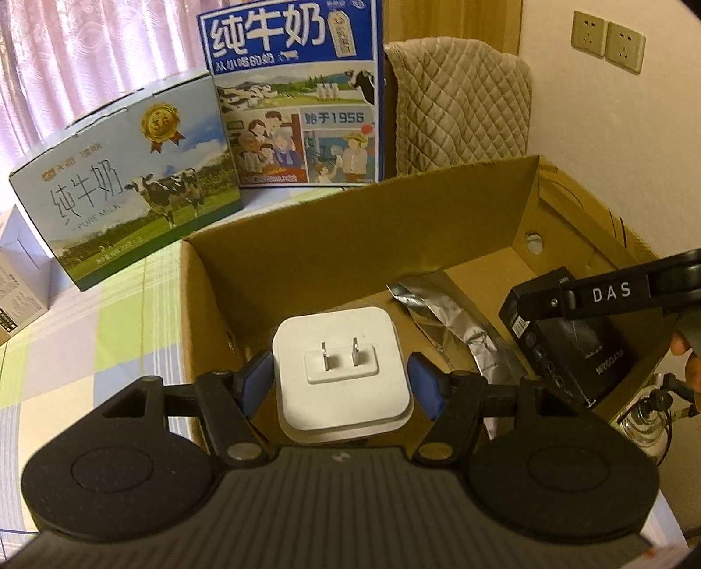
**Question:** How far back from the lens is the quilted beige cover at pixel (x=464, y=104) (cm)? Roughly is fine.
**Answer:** It's 52cm away.

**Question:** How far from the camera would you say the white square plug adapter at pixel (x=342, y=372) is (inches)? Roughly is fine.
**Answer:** About 5in.

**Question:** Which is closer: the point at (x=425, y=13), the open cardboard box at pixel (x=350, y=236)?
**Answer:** The open cardboard box at pixel (x=350, y=236) is closer to the camera.

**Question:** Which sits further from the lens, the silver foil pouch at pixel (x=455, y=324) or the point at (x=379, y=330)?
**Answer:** Probably the silver foil pouch at pixel (x=455, y=324).

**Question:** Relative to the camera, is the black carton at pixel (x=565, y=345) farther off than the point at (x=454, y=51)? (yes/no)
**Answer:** No

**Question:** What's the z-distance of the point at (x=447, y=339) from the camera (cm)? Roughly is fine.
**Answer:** Around 25cm.

